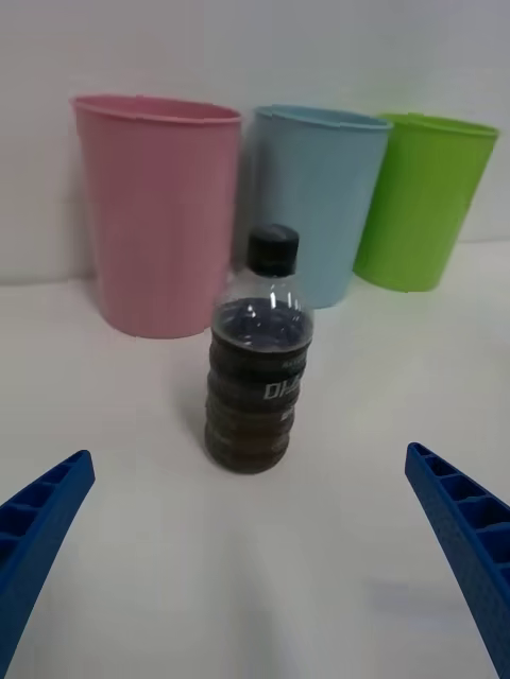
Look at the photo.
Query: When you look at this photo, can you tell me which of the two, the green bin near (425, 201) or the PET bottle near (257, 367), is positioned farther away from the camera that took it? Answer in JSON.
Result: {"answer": "green bin"}
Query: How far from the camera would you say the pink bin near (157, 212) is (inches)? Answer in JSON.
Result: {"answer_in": 15.1}
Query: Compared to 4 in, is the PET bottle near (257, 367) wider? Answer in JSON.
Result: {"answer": false}
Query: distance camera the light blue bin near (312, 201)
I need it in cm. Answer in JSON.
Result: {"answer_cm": 46.9}
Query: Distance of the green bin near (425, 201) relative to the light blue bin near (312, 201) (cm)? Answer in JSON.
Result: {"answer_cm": 18.3}
